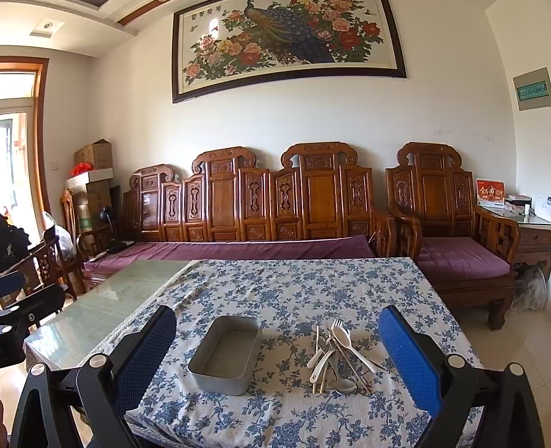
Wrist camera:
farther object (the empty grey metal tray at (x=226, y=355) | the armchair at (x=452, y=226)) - the armchair
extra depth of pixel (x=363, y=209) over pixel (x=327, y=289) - 0.80 m
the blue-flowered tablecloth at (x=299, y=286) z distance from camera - 0.83 m
